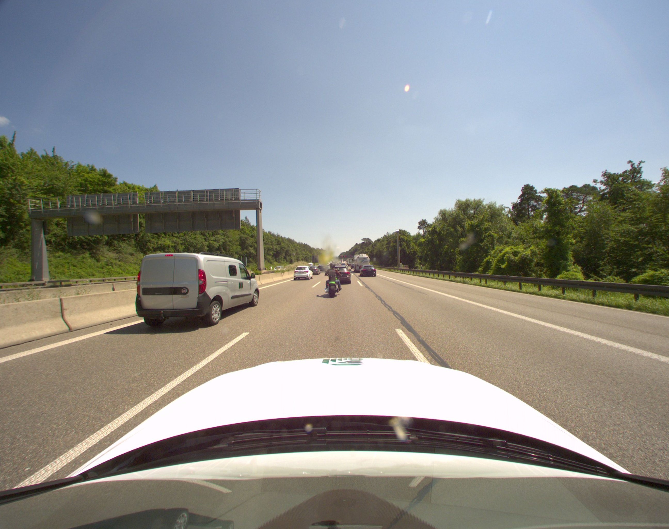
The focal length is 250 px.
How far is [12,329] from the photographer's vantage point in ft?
16.8

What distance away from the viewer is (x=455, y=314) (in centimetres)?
744

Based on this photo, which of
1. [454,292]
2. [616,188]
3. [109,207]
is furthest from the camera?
[616,188]

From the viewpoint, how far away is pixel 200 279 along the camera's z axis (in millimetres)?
5916

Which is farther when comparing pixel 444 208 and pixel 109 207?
pixel 444 208

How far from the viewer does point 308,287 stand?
17.4 m

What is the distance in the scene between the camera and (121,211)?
23.4m

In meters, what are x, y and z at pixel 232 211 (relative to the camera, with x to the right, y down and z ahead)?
(-10.28, -4.95, 24.16)

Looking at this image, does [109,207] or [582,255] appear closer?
[109,207]

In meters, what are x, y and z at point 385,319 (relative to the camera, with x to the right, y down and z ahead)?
(1.27, 1.51, 6.81)

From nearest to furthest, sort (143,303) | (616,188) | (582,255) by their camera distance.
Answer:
(143,303)
(582,255)
(616,188)

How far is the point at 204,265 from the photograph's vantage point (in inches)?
241

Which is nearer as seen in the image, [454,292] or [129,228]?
[454,292]

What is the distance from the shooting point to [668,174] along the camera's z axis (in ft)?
78.5

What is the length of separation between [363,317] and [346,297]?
175 inches

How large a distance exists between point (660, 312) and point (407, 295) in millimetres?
7709

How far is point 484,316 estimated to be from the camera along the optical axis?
6.97m

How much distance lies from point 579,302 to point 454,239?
1544 inches

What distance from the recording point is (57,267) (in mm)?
29533

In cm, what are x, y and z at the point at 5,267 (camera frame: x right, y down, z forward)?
(-3395, 44, 2549)

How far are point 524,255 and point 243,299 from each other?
27.6m

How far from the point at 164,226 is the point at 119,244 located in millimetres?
25508

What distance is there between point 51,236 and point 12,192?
17.7 ft
